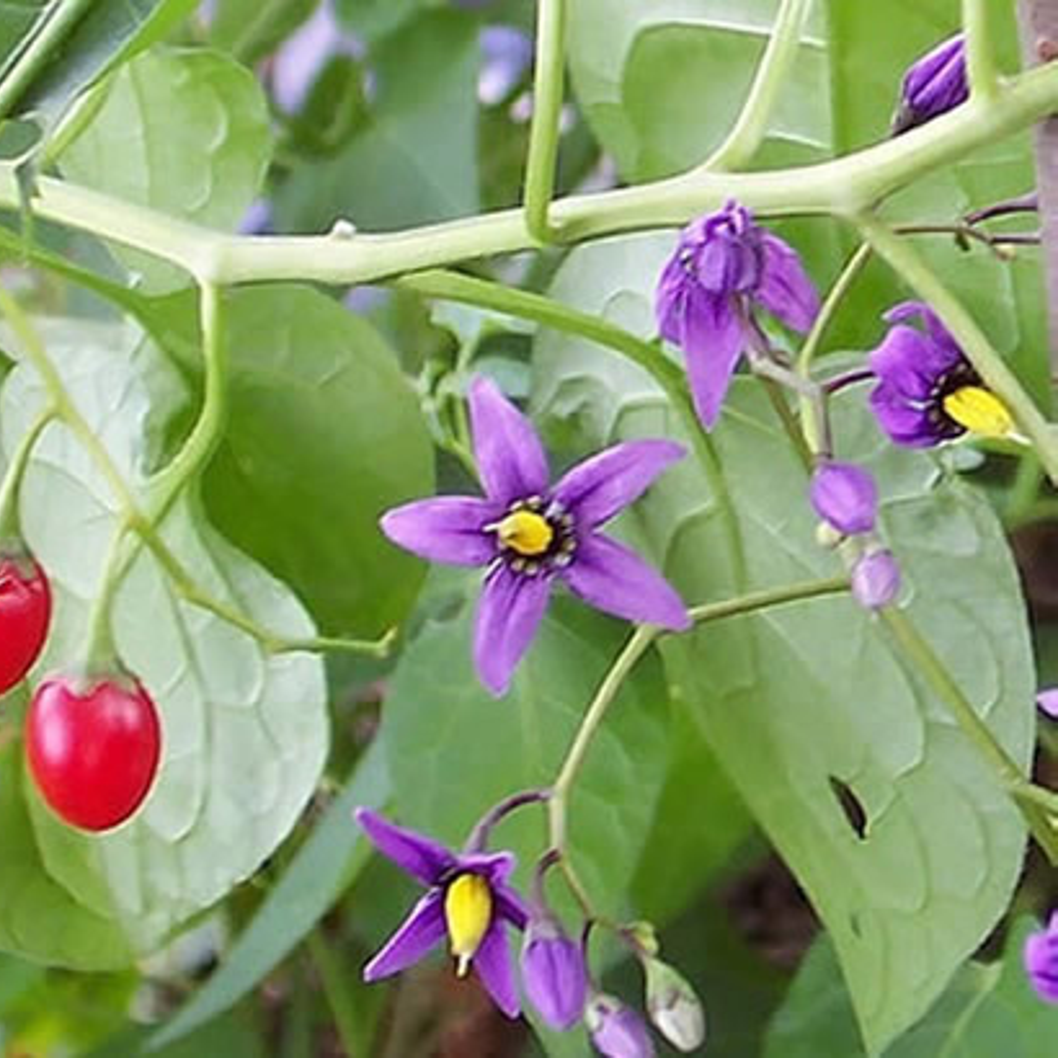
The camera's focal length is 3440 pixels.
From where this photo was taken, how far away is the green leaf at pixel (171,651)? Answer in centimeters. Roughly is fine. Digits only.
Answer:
24
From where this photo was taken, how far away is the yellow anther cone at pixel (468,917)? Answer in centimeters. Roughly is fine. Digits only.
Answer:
21
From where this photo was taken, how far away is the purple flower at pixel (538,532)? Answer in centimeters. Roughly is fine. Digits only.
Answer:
21
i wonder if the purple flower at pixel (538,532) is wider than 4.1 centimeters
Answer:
no
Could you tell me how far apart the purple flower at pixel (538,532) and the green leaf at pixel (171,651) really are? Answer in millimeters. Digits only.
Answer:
41
